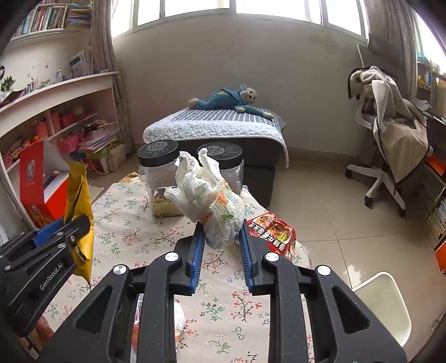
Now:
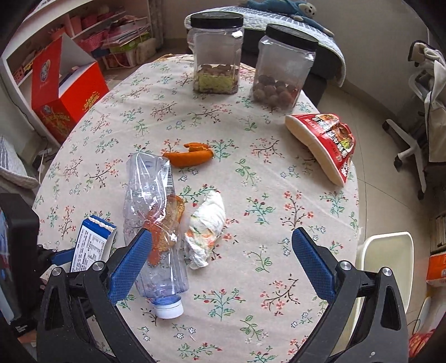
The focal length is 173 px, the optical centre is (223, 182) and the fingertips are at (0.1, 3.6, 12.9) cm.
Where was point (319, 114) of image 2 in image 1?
[257, 218]
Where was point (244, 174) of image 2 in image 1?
[197, 285]
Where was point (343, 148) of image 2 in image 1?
[279, 242]
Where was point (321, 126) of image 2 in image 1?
[256, 231]
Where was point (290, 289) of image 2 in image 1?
[251, 362]
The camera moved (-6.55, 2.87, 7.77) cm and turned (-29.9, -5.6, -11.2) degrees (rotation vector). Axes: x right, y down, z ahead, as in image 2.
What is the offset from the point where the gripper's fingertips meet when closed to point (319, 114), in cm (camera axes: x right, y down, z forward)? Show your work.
Match in image 1: (257, 218)
Lens distortion: too large to triangulate
Estimated depth: about 25.0 cm
Right of the camera: about 16.9 cm
Down from the camera: about -11.8 cm
Offset = (right, down, depth) - fingertips = (16.9, -11.8, 25.0) - (0.1, 3.6, 12.9) = (16.8, -15.4, 12.1) cm
Between the fingers? no
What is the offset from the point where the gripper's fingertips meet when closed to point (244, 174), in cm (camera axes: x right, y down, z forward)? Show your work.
Match in image 1: (197, 285)
Lens distortion: too large to triangulate
Estimated depth: about 24.0 cm
Right of the camera = (x - centre x) * depth / focal length = (244 - 223) * 24.0 / 173 = 2.9 cm
Down from the camera = (y - centre y) * depth / focal length = (174 - 182) * 24.0 / 173 = -1.1 cm
Offset = (right, down, depth) - fingertips = (2.9, -1.1, 24.0) - (0.1, 3.6, 12.9) = (2.8, -4.7, 11.1) cm
Between the fingers? no
